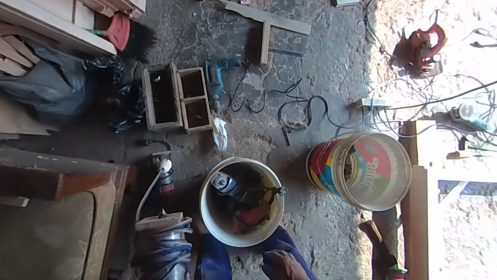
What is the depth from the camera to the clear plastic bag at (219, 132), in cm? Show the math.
Edge pixels: (218, 117), (221, 151)
Real size parallel to the image plane ≈ 17.3 cm
Apparent size = √((221 − 218)² + (151 − 117)²) = 34 px
Focal length ≈ 220 px
Distance from the camera = focal length × real size / apparent size = 220 × 17.3 / 34 = 111.9 cm
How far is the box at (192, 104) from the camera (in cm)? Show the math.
Edge pixels: (189, 68), (198, 131)
Real size parallel to the image plane ≈ 32.2 cm
Apparent size = √((198 − 189)² + (131 − 68)²) = 64 px
Distance from the camera = focal length × real size / apparent size = 220 × 32.2 / 64 = 110.7 cm
